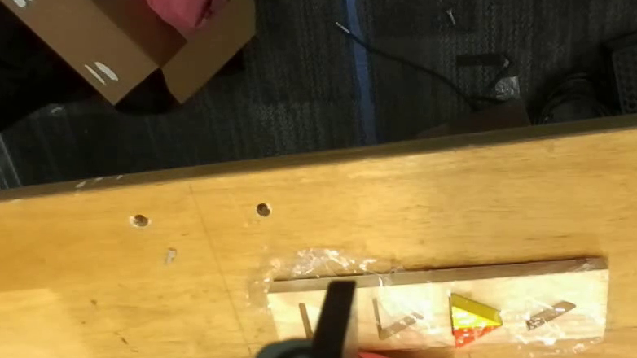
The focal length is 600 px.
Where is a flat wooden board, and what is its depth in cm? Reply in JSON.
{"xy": [583, 290], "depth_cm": 37.3}
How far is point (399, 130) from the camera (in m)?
1.276
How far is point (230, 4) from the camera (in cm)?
108.2
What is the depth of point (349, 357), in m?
0.133
